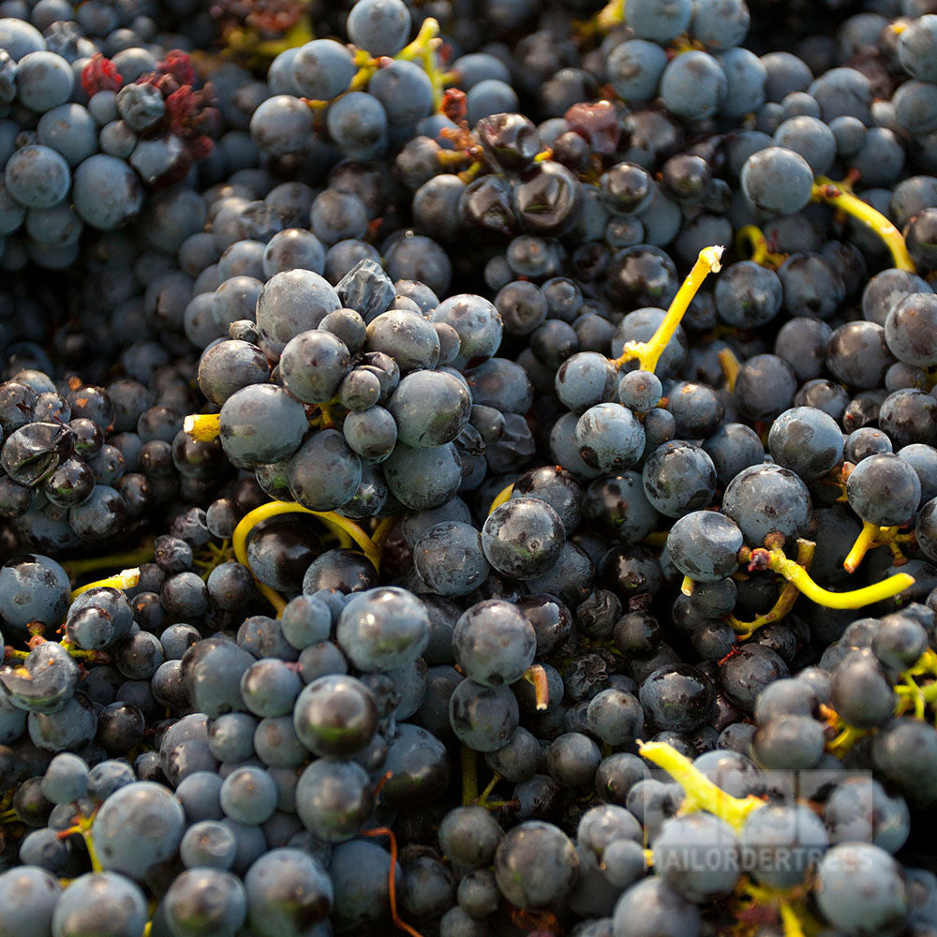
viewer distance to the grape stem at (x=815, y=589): 0.23 m.
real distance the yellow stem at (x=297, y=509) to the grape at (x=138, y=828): 0.06 m.
